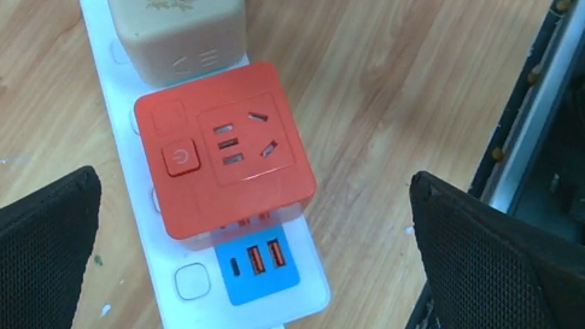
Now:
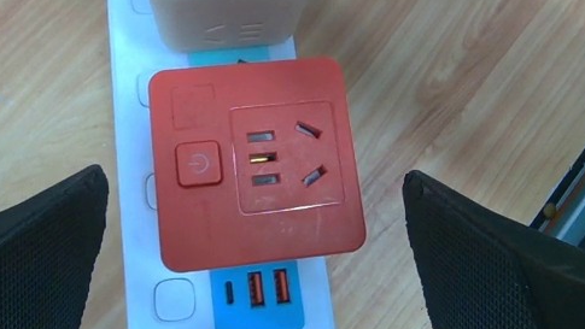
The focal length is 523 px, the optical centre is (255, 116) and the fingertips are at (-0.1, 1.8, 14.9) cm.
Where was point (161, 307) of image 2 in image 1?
[182, 289]
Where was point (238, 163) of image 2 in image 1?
[210, 151]
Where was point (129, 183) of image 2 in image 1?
[139, 198]
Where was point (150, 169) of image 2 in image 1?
[150, 180]
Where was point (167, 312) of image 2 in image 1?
[188, 292]
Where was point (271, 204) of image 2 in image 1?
[241, 175]
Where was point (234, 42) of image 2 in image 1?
[199, 69]
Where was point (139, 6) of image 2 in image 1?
[119, 58]
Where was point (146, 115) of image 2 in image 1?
[139, 139]
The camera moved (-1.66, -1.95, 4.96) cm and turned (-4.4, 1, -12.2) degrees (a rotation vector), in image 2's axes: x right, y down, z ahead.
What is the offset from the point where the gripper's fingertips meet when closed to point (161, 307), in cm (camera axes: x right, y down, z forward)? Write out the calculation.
In image 1: (182, 289)
Lens distortion: small
With the camera's turn undone = (182, 289) rotated by (4.4, -1, 12.2) degrees = (144, 226)
Disparity in y = 226 - 307 = -81 px
Pixels from centre = 226 - 116 = 110 px
Depth = (focal length · move down - pixels from centre · move ahead) / disparity = (523 · (-1.95) - 110 · 4.96) / (-81) = (-1019.85 - 545.6) / (-81) = -1565.45 / (-81) = 19.3 cm
Right of the camera = (x - centre x) · depth / focal length = (161 - 255) · 19.3 / 523 = -3.5 cm
Down from the camera = (y - centre y) · depth / focal length = (307 - 116) · 19.3 / 523 = 7.0 cm
From the fingertips = (right, down, depth) - fingertips = (-3.5, 7.0, 19.3) - (-0.1, 1.8, 14.9) = (-3.4, 5.2, 4.4) cm
Is that point where the fingertips would close? no
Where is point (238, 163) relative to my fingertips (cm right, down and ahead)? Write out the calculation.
In image 1: (210, 151)
Lens distortion: small
With the camera's turn undone = (210, 151) rotated by (4.4, -1, 12.2) degrees = (199, 100)
Disparity in y = 100 - 163 = -63 px
Pixels from centre = 100 - 116 = -16 px
Depth = (focal length · move down - pixels from centre · move ahead) / disparity = (523 · (-1.95) - (-16) · 4.96) / (-63) = (-1019.85 - (-79.36)) / (-63) = -940.49 / (-63) = 14.9 cm
Right of the camera = (x - centre x) · depth / focal length = (238 - 255) · 14.9 / 523 = -0.5 cm
Down from the camera = (y - centre y) · depth / focal length = (163 - 116) · 14.9 / 523 = 1.3 cm
From the fingertips = (right, down, depth) - fingertips = (-0.5, 1.3, 14.9) - (-0.1, 1.8, 14.9) = (-0.4, -0.5, 0.0) cm
Is that point where the fingertips would close? yes
